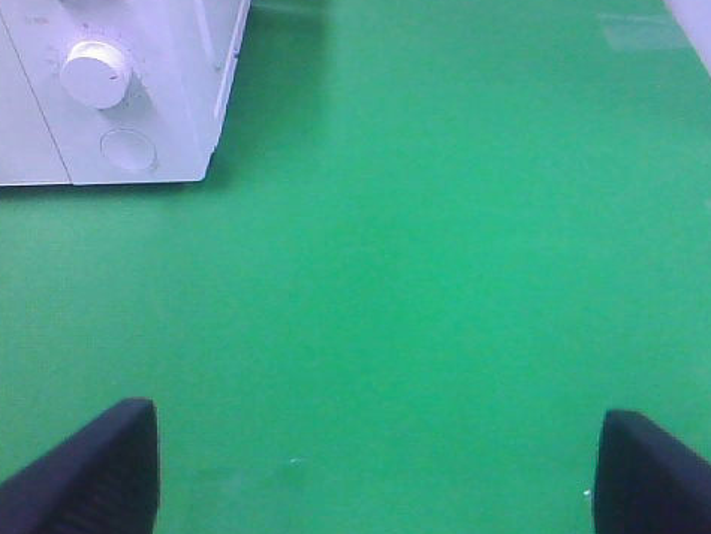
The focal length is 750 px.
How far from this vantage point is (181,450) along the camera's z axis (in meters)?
0.396

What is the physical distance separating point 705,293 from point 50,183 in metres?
0.432

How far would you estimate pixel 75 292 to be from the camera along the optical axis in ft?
1.549

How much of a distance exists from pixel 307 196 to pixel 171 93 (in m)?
0.113

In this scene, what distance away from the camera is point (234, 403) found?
41.3 centimetres

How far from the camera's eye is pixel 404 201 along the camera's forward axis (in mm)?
517

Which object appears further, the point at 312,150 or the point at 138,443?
the point at 312,150

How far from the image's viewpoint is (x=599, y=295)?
0.455 metres

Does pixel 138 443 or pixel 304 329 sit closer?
pixel 138 443

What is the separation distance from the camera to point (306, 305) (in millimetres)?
457

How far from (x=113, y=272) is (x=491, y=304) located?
9.38 inches

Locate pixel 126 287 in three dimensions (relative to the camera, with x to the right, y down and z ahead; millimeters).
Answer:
(-142, 13, 472)

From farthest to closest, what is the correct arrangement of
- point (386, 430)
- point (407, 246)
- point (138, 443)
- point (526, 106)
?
point (526, 106) → point (407, 246) → point (386, 430) → point (138, 443)

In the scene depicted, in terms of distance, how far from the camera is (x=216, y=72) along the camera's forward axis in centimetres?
54.2

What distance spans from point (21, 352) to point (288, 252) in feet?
0.543

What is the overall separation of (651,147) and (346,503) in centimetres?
35.0

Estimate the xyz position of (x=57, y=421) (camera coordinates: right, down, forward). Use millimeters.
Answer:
(-159, 83, 411)

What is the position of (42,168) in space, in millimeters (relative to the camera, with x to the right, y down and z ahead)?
(-207, -66, 509)

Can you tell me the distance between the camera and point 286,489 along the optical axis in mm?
378

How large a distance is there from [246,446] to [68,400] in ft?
0.344

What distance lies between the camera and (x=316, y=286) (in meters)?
0.467

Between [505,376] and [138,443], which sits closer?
[138,443]

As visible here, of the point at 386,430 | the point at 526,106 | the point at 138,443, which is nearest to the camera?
the point at 138,443
